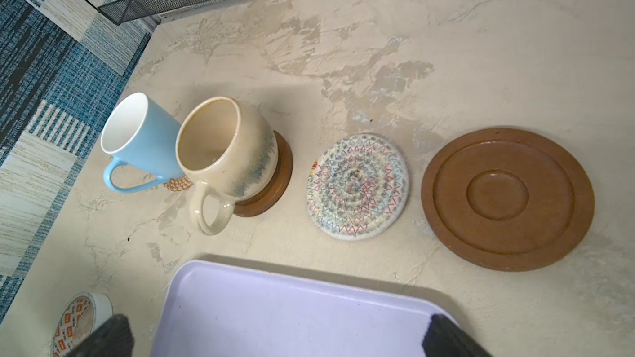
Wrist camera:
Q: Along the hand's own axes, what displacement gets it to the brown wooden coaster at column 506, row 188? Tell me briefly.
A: Shift 181 millimeters right, 36 millimeters down and 148 millimeters forward.
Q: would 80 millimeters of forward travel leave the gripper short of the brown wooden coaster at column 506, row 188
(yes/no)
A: Yes.
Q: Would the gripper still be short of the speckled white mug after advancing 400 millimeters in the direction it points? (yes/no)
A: No.
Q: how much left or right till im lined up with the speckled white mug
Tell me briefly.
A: 44 millimeters left, roughly.
